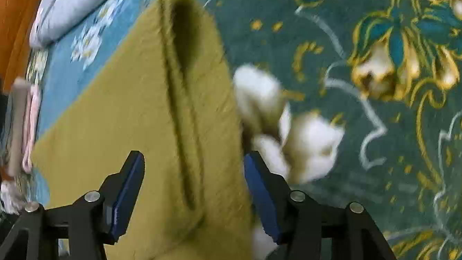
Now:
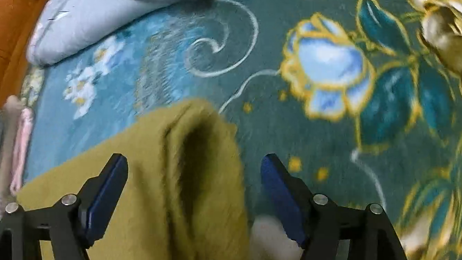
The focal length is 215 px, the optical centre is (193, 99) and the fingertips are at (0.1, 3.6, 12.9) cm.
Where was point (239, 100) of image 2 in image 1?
[213, 0]
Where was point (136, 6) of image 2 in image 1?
out of view
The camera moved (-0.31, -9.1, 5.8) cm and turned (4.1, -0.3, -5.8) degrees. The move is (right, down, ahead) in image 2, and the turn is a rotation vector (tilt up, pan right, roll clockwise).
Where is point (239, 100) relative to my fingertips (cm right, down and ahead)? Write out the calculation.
Match in image 1: (213, 0)
Lens distortion: too large to triangulate
Depth ≈ 16.8 cm
Right of the camera = (x - centre x) · depth / focal length = (239 - 193) · 16.8 / 215 = 3.6 cm
Down from the camera = (y - centre y) · depth / focal length = (100 - 99) · 16.8 / 215 = 0.1 cm
Offset = (right, down, depth) - fingertips = (3.6, 0.1, 16.8) - (0.1, 3.6, 12.9) = (3.5, -3.5, 3.9) cm
Between the fingers? no
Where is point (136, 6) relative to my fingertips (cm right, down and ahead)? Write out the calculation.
Match in image 1: out of view, so can't triangulate
Depth ≈ 27.6 cm
Right of the camera ≈ -8.0 cm
Down from the camera ≈ -13.2 cm
Offset = (right, down, depth) - fingertips = (-8.0, -13.2, 27.6) - (0.1, 3.6, 12.9) = (-8.1, -16.8, 14.7) cm
Between the fingers? no
